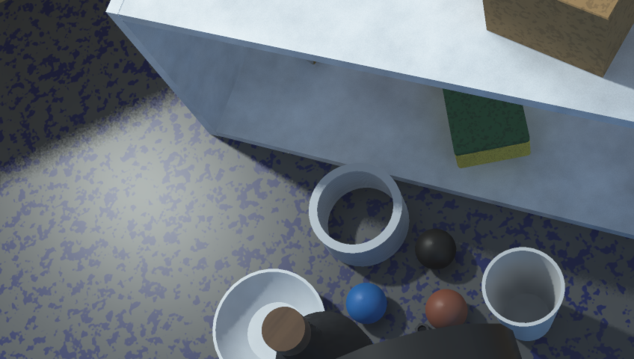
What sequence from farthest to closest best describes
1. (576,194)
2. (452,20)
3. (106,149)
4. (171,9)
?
(106,149), (576,194), (171,9), (452,20)

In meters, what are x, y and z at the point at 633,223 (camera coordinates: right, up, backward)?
(0.298, -0.041, -0.879)

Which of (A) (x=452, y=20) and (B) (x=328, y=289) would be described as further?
(B) (x=328, y=289)

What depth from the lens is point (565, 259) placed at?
2.931ft

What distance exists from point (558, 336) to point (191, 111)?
16.98 inches

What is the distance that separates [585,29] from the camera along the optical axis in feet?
2.041

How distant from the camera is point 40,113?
109.8 cm

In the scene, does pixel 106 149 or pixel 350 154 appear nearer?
pixel 350 154

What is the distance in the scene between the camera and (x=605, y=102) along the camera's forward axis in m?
0.663

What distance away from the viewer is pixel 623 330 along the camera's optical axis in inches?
33.78

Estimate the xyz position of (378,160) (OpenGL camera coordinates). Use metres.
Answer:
(0.064, 0.020, -0.963)

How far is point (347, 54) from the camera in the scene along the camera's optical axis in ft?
2.381

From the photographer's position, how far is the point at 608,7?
59.7 cm

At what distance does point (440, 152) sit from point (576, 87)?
28.7cm

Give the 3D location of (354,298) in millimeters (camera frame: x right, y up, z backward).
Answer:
(36, -113, -889)

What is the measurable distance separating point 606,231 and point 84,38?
641 mm

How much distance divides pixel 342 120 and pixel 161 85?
226 mm

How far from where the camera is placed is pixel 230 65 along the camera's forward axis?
1015mm

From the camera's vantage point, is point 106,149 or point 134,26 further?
point 106,149

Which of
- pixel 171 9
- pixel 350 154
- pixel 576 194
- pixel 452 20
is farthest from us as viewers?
pixel 350 154

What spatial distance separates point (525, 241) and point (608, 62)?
0.285 meters

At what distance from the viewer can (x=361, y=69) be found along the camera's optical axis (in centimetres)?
72.9

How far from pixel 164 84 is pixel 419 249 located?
369 mm
